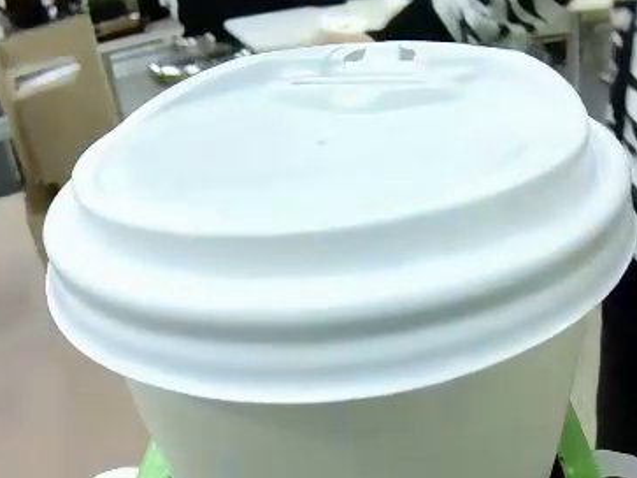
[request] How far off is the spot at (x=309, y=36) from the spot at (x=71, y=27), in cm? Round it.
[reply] 108 cm
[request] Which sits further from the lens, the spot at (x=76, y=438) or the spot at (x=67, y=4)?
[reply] the spot at (x=67, y=4)
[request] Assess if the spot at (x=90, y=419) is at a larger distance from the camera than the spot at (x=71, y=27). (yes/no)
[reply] no
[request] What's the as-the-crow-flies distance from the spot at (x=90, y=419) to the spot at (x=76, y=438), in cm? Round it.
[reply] 2 cm
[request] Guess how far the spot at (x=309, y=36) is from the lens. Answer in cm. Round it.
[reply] 152 cm
